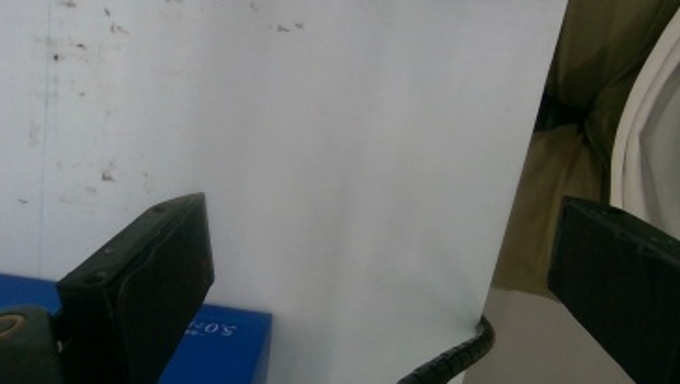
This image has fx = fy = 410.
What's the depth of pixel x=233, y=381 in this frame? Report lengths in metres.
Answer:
~0.206 metres
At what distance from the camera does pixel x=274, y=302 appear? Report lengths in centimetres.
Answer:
~27.3 centimetres
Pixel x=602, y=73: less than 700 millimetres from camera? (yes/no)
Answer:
yes
